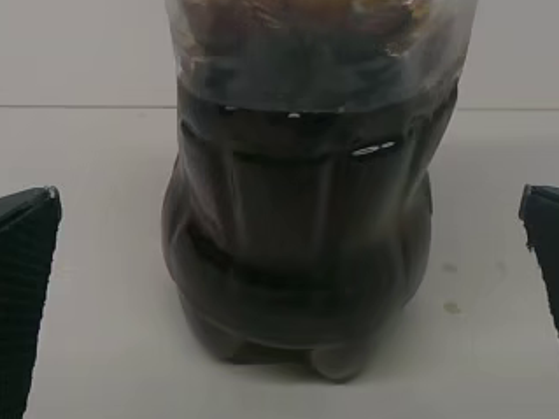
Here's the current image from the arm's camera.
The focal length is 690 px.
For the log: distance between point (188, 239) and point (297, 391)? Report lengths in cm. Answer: About 4.3 cm.
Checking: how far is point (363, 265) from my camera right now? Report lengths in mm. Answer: About 149 mm.
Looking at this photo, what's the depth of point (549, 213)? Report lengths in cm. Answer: About 9.9 cm.
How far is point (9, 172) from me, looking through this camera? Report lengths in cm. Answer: About 20.7 cm.
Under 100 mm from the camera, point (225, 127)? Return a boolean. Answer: False
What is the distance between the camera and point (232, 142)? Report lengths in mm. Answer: About 128 mm.
